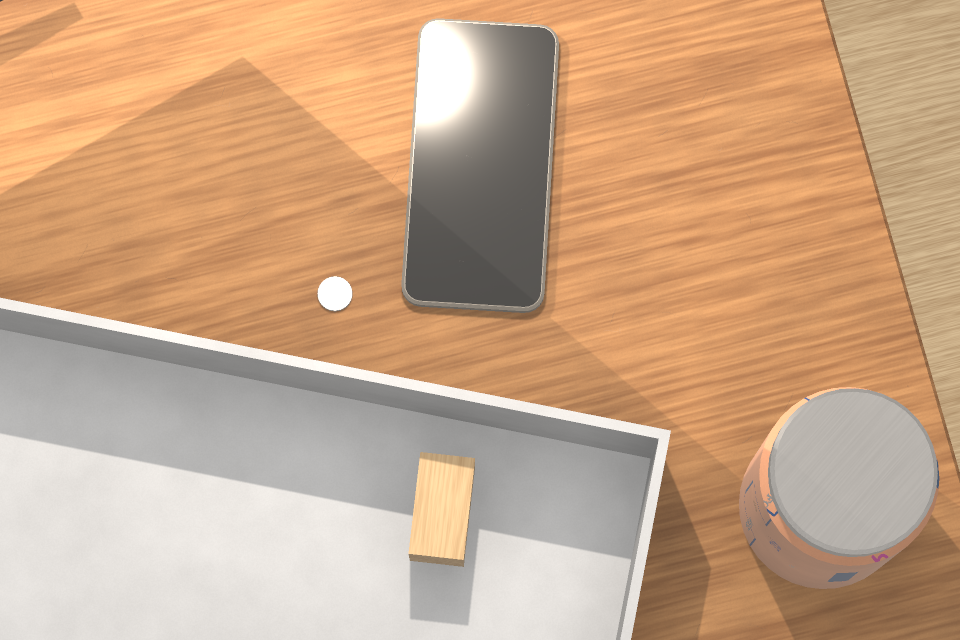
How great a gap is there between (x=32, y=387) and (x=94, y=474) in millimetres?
56

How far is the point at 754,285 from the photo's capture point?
64.13 inches

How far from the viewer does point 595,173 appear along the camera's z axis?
1640mm

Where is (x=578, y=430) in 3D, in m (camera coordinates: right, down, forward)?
(0.049, 0.055, 1.565)

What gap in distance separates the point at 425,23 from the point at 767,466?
32.4 cm

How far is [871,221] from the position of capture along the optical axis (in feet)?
5.365

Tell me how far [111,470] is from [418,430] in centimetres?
16.0

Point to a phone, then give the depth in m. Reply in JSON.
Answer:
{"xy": [480, 166], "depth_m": 1.632}

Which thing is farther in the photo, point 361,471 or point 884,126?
point 884,126

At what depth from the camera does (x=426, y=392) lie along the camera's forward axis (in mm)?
1543

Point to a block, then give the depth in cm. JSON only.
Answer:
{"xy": [442, 509], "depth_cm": 157.0}

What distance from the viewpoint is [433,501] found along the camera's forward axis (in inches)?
61.84

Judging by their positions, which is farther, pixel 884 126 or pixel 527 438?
pixel 884 126

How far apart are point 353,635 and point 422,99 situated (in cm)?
28.3

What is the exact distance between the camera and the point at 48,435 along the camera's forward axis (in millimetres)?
1611

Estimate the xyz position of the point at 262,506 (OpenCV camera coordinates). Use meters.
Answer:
(-0.112, 0.096, 1.605)

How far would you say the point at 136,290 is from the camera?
1.628 metres

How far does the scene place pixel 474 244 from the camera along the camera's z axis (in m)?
1.624
